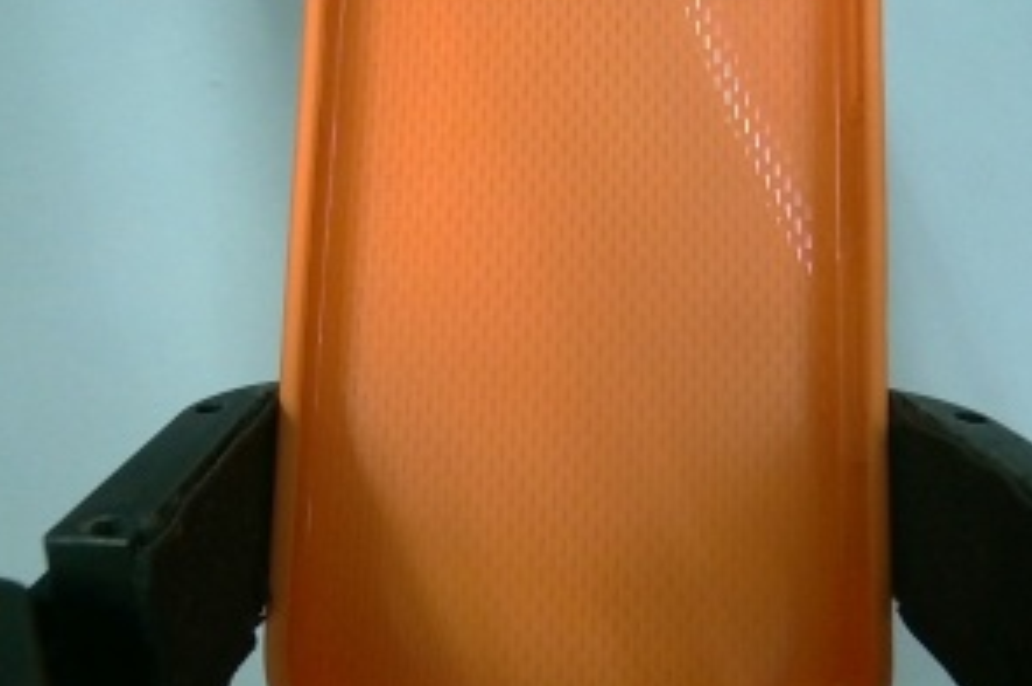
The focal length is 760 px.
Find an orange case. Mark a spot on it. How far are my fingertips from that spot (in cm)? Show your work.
Where the fingertips would meet: pixel (560, 415), depth ≈ 11.2 cm
Orange case: pixel (578, 607), depth ≈ 8.7 cm
Forward = object depth − fingertip depth = 8.7 − 11.2 = -2.5 cm
Right of the fingertips ≈ 0.0 cm
Down from the fingertips ≈ 2.0 cm
Distance = √(forward² + right² + down²) = √((-2.5)² + 0.0² + 2.0²) = 3.2 cm
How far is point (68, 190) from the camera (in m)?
0.176
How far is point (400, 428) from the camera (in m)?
0.089
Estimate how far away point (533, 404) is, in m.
0.089
